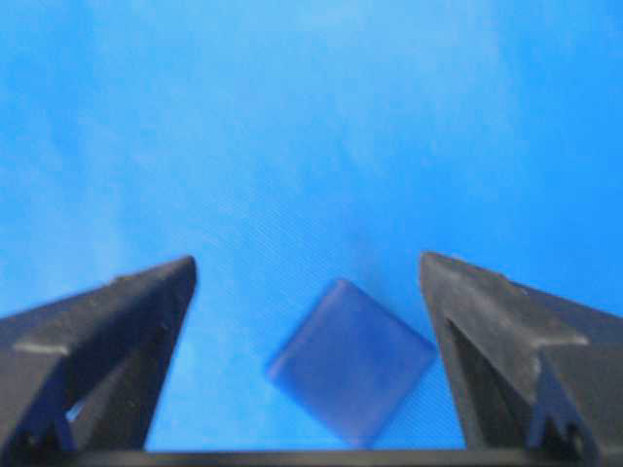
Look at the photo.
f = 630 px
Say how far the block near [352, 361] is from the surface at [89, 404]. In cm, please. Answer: 7.8
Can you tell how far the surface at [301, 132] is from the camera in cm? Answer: 24.9
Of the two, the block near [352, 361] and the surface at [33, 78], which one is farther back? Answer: surface at [33, 78]
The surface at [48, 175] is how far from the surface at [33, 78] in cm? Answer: 4.6
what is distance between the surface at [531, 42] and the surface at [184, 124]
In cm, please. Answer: 14.2
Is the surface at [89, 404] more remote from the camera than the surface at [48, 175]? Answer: No.
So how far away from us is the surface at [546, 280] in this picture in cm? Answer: 22.4
